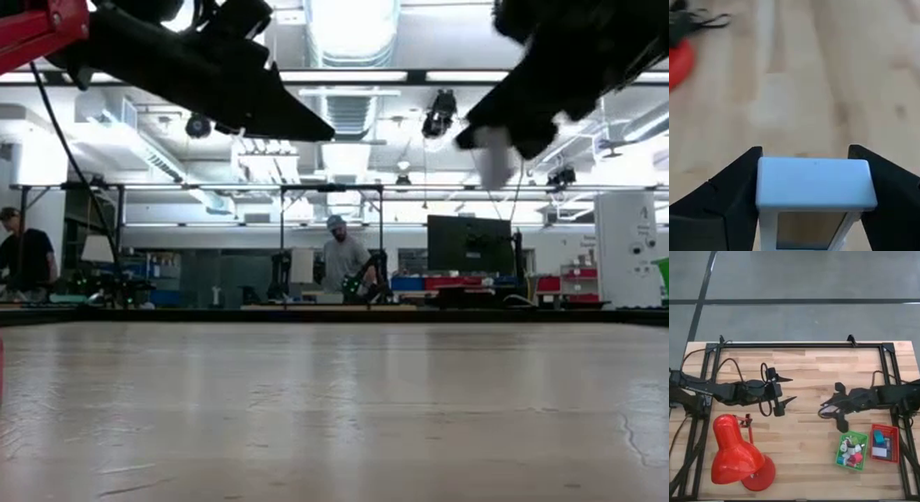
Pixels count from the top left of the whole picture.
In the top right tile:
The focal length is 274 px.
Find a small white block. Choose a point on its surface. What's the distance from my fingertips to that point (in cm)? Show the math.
Where the fingertips would meet: at (813, 161), depth ≈ 10.9 cm
Small white block: at (812, 185), depth ≈ 8.7 cm
Forward = object depth − fingertip depth = 8.7 − 10.9 = -2.2 cm
Right of the fingertips ≈ -0.3 cm
Down from the fingertips ≈ 0.4 cm
Straight-line distance = √(forward² + right² + down²) = √((-2.2)² + (-0.3)² + 0.4²) = 2.3 cm
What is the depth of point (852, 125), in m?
0.311
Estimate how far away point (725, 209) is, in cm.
6.2
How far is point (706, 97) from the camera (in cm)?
35.7
